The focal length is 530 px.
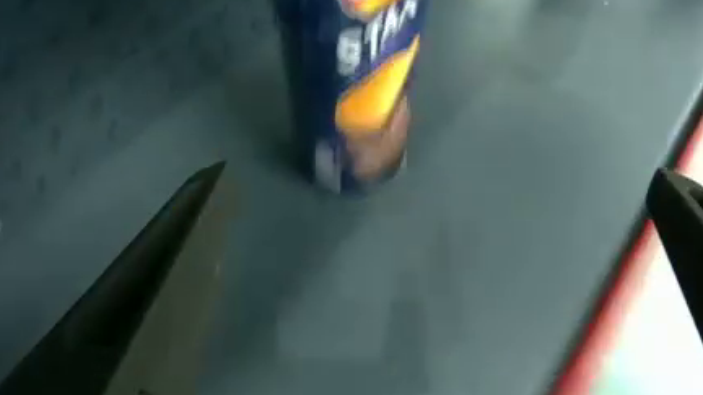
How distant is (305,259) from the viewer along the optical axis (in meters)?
0.31

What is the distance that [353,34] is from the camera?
8.85 inches

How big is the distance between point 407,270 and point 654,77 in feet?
0.83

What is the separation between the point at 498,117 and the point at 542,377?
7.02 inches

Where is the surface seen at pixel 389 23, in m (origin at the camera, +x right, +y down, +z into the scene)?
(0.016, -0.073, 0.223)

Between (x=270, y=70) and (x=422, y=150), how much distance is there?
12.6cm

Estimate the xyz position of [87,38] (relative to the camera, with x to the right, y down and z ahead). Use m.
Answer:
(-0.138, -0.084, 0.296)

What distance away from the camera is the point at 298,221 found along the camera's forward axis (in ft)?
1.07

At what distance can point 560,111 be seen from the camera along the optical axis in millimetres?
367

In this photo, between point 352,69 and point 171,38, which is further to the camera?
point 171,38

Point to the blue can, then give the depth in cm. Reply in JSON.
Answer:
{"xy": [358, 54], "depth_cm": 23.5}

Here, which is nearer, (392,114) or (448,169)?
(392,114)

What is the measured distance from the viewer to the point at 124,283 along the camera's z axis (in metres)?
0.09

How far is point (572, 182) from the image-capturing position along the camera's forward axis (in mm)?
334

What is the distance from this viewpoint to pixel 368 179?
32.2 centimetres

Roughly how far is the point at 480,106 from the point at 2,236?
303 mm

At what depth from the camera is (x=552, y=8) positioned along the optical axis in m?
0.43

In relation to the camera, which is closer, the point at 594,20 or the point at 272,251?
the point at 272,251
